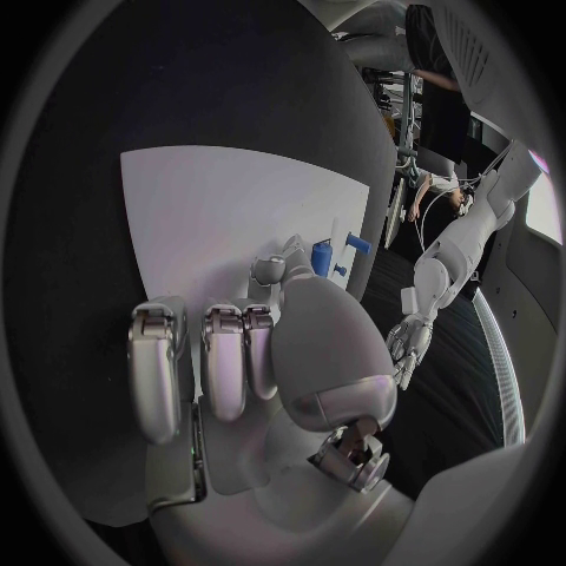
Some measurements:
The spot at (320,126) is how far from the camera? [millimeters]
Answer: About 139 mm
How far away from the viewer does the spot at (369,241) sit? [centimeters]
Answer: About 46 cm
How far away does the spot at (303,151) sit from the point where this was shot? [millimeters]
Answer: About 135 mm
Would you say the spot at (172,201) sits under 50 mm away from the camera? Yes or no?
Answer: No
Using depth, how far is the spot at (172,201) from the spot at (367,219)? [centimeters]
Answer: About 42 cm
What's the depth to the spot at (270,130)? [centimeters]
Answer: About 10 cm
